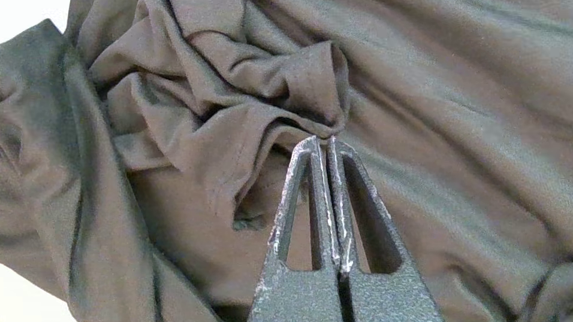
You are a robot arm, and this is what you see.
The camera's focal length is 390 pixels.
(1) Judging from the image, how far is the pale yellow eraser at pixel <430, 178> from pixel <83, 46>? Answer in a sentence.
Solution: This image doesn't seem to have a pale yellow eraser in it.
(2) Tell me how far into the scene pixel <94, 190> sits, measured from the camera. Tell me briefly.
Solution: Estimated at 22.3cm.
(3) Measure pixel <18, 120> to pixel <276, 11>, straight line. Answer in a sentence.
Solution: They're about 14.5cm apart.
